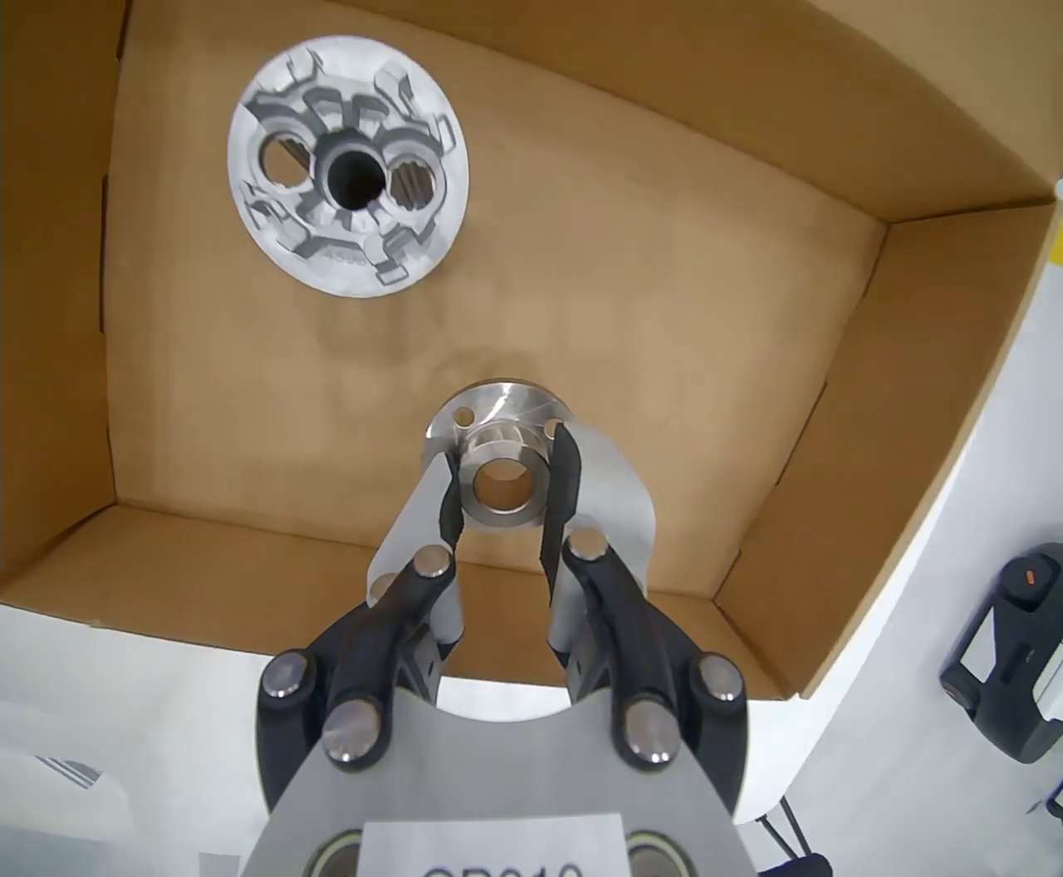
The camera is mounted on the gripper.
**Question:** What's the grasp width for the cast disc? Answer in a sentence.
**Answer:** That'd be about 60 millimetres.

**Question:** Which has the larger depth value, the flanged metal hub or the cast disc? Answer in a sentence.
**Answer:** The flanged metal hub is farther.

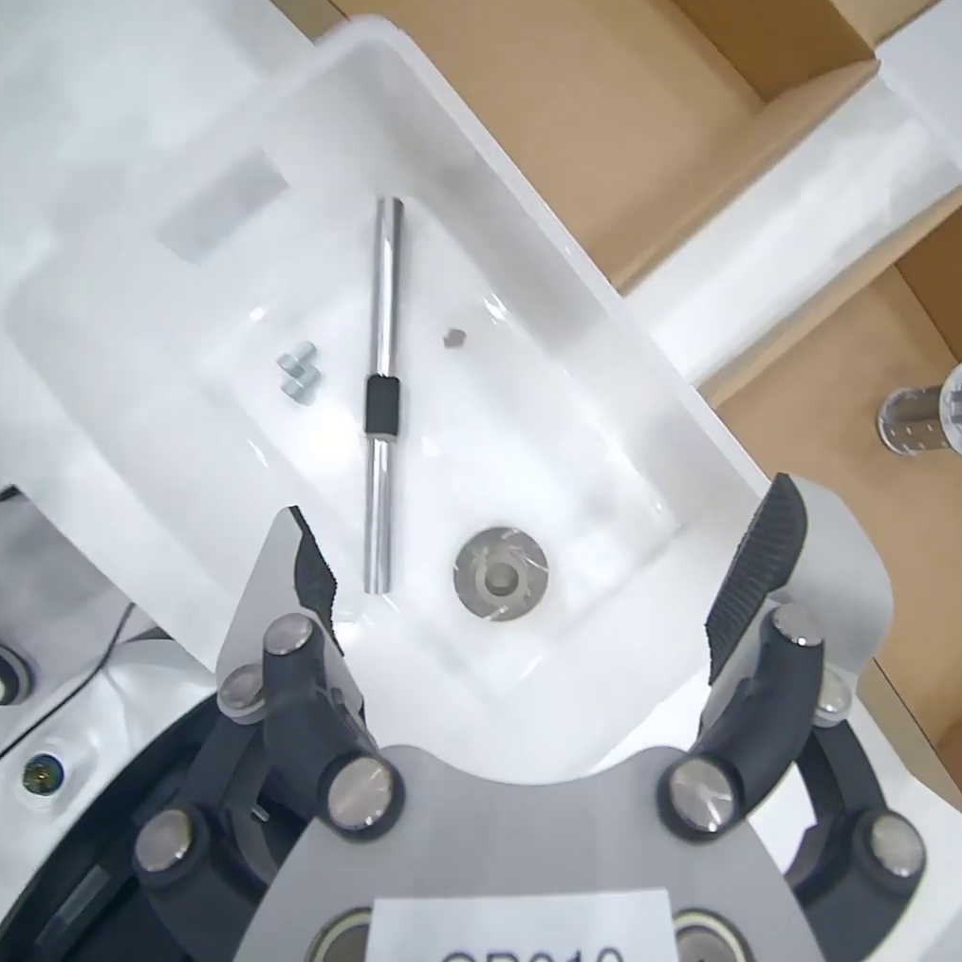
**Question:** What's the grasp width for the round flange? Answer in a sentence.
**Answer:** That'd be about 55 millimetres.

